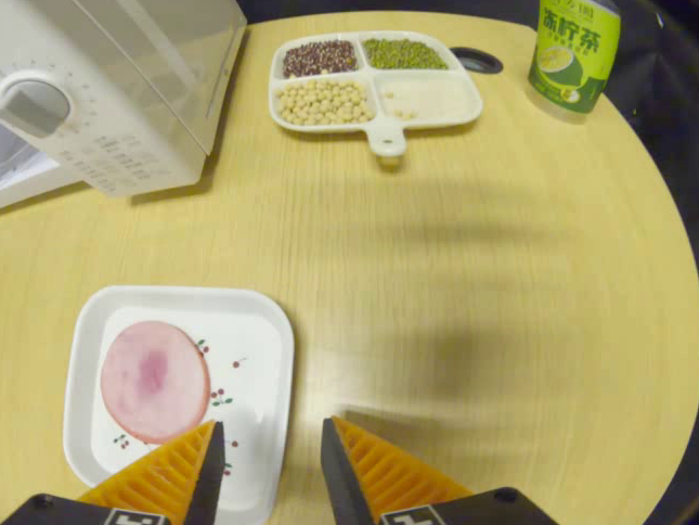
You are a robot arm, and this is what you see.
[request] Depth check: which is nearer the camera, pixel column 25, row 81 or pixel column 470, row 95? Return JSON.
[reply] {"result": "pixel column 25, row 81"}
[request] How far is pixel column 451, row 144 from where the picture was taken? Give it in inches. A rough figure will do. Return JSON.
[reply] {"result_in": 9}
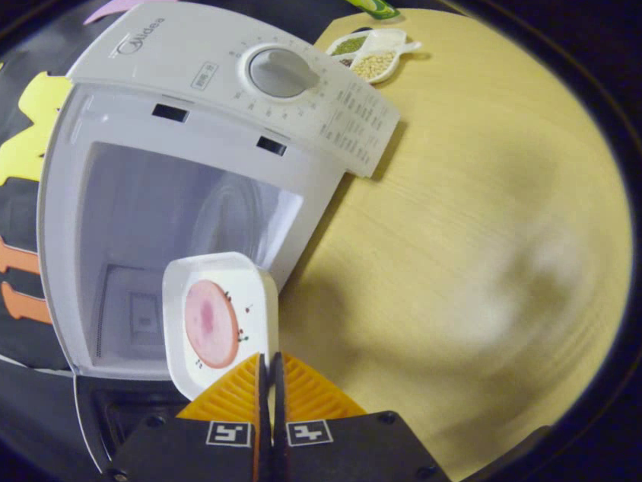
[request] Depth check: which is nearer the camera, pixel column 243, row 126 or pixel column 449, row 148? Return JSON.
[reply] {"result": "pixel column 243, row 126"}
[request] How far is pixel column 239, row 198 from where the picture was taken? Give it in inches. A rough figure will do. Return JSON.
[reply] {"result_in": 12}
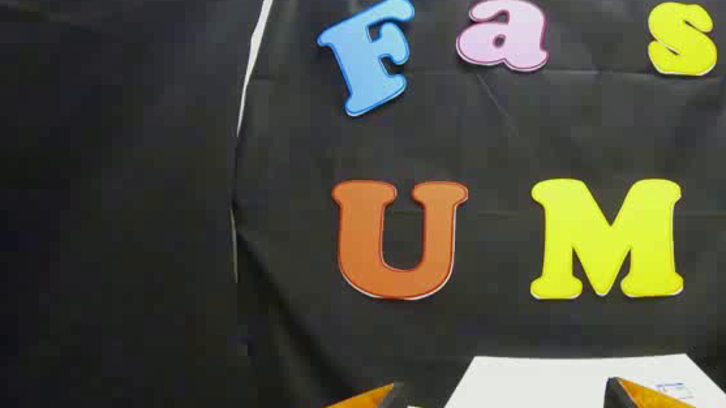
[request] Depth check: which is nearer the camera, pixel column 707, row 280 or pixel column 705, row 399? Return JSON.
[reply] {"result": "pixel column 705, row 399"}
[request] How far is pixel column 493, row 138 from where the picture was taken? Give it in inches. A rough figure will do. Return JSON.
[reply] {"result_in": 33}
